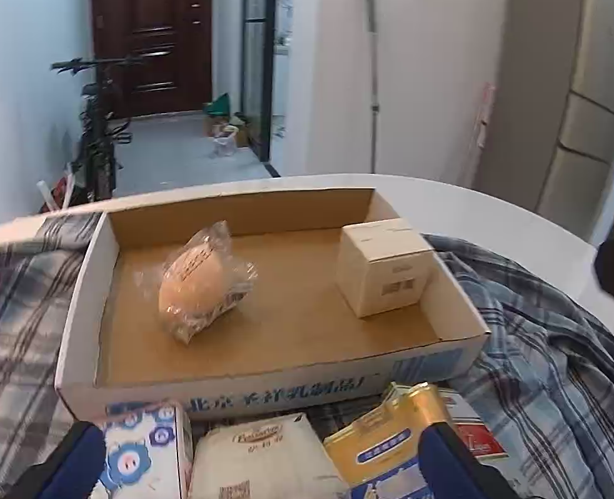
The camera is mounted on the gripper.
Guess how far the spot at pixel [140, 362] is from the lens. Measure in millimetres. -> Depth: 211 mm.
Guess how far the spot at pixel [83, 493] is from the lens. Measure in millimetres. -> Depth: 72 mm.
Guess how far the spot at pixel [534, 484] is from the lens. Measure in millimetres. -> Depth: 160 mm.
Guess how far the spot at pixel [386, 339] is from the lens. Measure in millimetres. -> Depth: 248 mm.
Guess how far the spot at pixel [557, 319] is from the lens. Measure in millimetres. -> Depth: 259 mm.
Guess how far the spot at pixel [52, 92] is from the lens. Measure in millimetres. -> Depth: 1874 mm.
